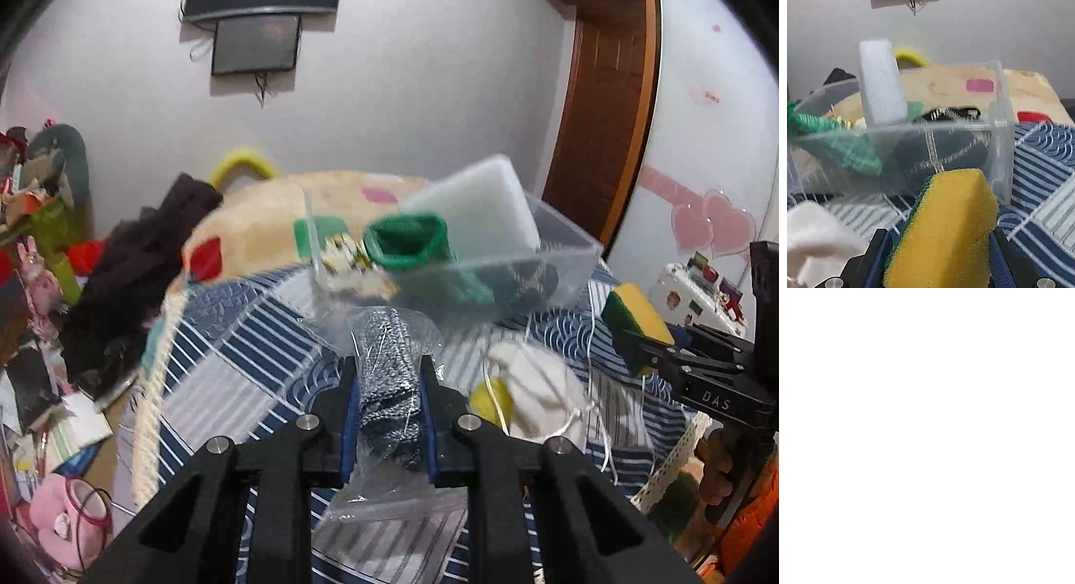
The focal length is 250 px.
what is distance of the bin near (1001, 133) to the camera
About 0.164 metres
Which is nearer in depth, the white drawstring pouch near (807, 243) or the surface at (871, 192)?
The white drawstring pouch near (807, 243)
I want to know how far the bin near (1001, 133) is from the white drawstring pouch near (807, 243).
About 0.146 metres
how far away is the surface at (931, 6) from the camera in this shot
About 1.353 metres
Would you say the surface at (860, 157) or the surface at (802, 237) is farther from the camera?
The surface at (860, 157)
